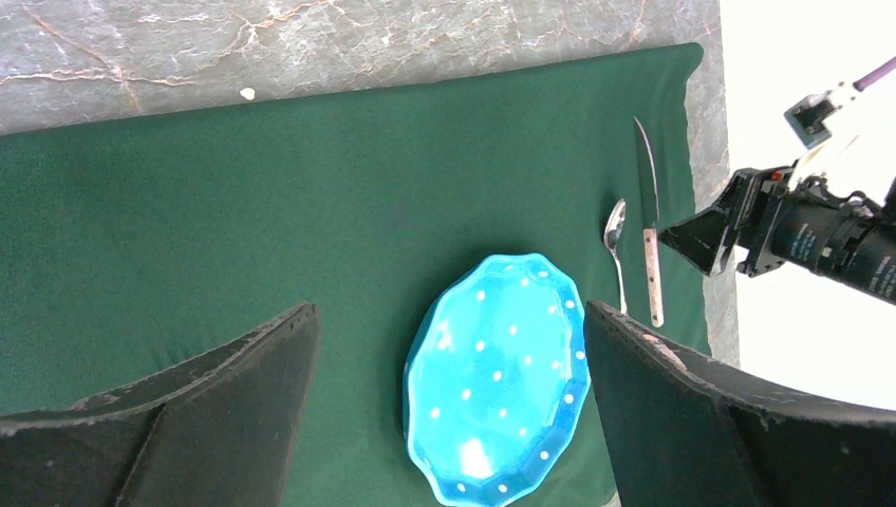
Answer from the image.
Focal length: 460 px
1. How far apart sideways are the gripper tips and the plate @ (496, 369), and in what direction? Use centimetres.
I'd say 3 centimetres to the right.
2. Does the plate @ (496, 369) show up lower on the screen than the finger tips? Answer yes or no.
Yes.
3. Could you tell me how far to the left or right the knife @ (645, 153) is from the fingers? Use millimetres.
It's 210 millimetres to the right.
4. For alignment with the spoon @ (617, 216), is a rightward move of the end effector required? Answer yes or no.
yes
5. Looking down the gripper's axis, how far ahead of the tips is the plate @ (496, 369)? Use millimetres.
Roughly 78 millimetres.
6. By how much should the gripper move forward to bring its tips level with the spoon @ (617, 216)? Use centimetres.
That'd be 24 centimetres.
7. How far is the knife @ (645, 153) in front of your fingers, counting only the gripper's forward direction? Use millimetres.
About 317 millimetres along the axis.
